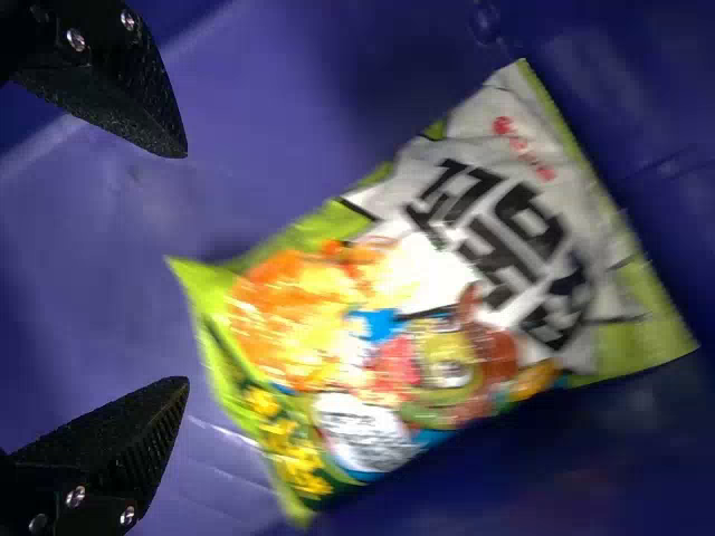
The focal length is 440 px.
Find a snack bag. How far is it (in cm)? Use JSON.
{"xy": [477, 279], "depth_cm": 20.4}
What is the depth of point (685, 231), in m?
0.193
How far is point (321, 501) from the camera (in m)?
0.235
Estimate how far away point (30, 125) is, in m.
0.291
